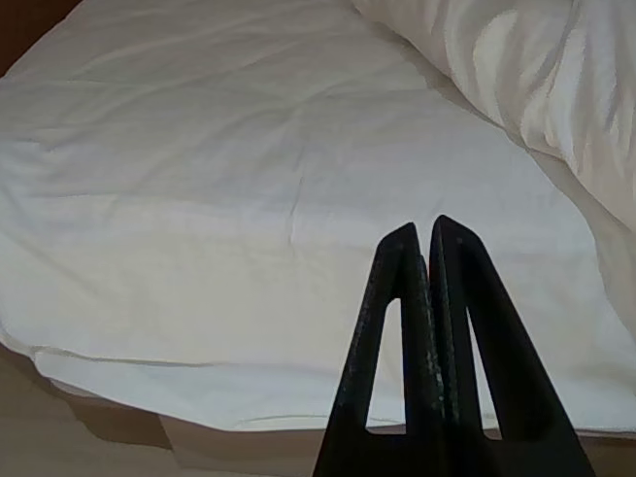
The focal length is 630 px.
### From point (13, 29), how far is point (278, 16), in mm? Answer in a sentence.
From point (13, 29) to point (278, 16) it is 1328 millimetres.

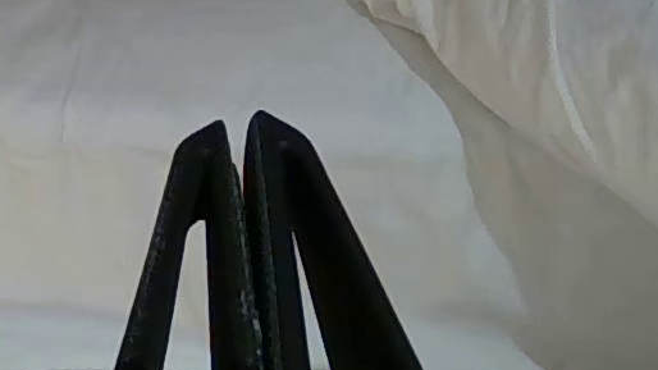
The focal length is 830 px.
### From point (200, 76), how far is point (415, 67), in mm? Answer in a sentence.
From point (200, 76) to point (415, 67) it is 139 millimetres.

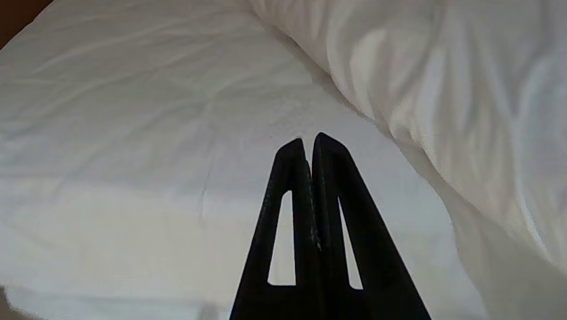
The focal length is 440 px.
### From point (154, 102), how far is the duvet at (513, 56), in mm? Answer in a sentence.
From point (154, 102) to the duvet at (513, 56) it is 390 millimetres.

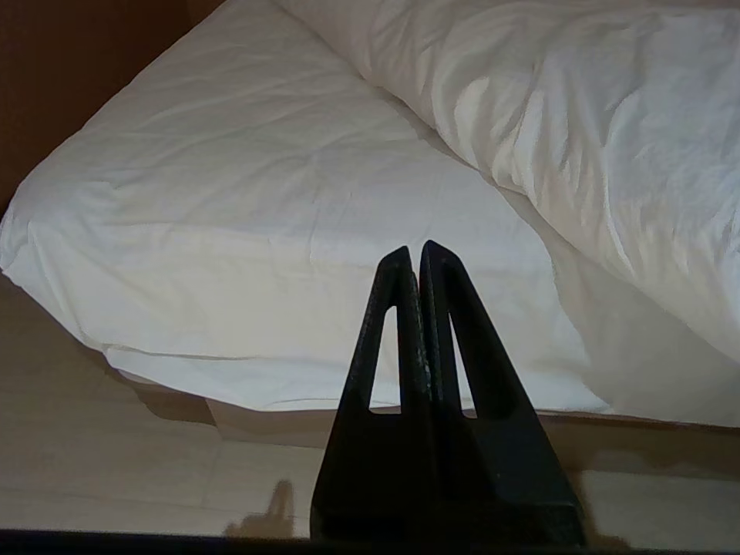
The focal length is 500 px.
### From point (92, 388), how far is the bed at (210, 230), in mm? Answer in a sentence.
From point (92, 388) to the bed at (210, 230) it is 673 millimetres.

